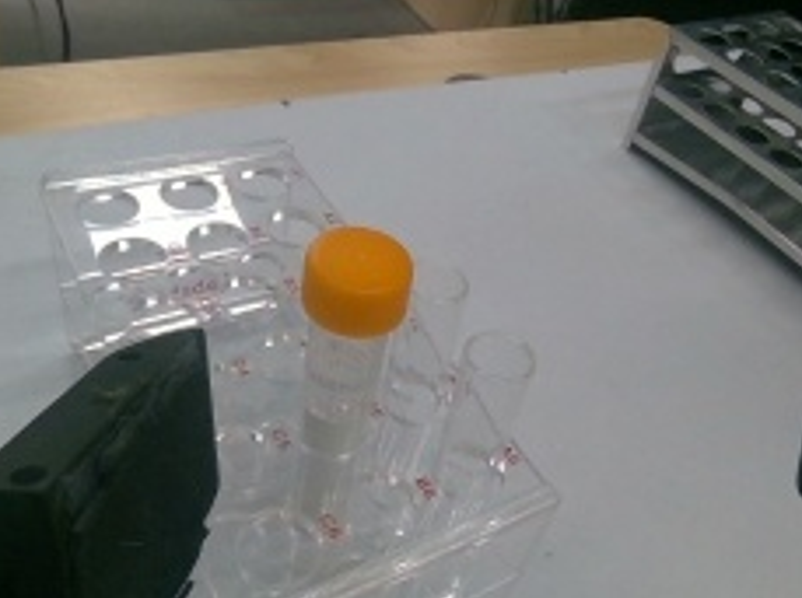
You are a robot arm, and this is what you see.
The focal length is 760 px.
depth from camera for the orange cap near (355, 271)
Answer in a sentence.
It's about 14.1 centimetres away.

Give your best guess for how wide the orange cap near (355, 271) is. Tell me briefly.
Something like 2.0 centimetres.

